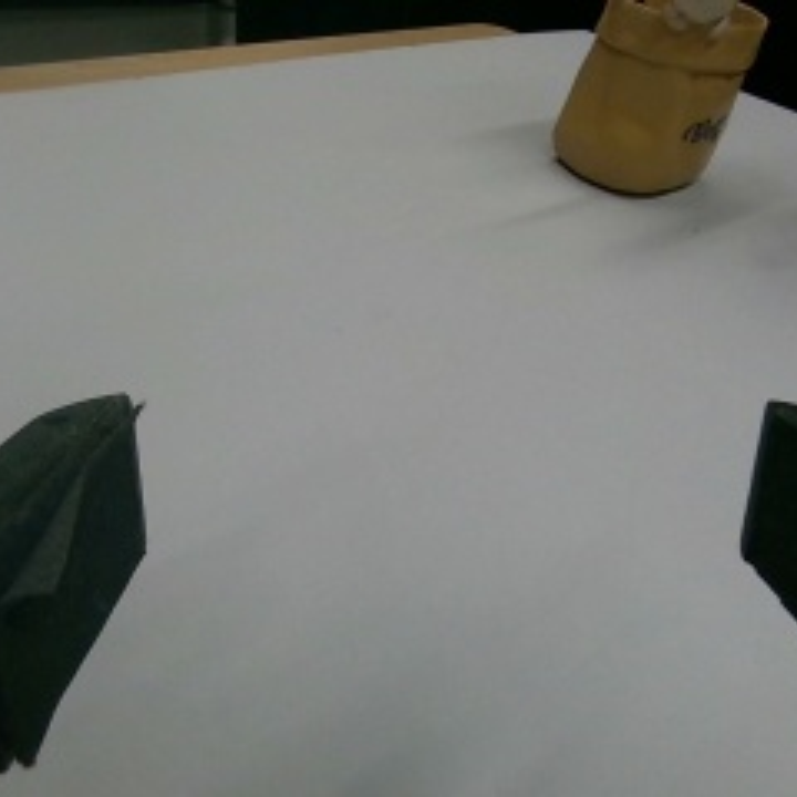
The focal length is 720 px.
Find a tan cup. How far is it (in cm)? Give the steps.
Position in the image: (639, 131)
Edge pixels: (587, 59), (725, 118)
Apparent span = sqrt((725 - 587)**2 + (118 - 59)**2) = 150 px
Real span ~ 7.0 cm
Depth = focal length * real span / apparent span = 720 * 7.0 / 150 = 33.6 cm
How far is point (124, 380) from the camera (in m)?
0.210
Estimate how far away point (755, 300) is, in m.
0.292
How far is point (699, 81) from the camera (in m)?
0.315
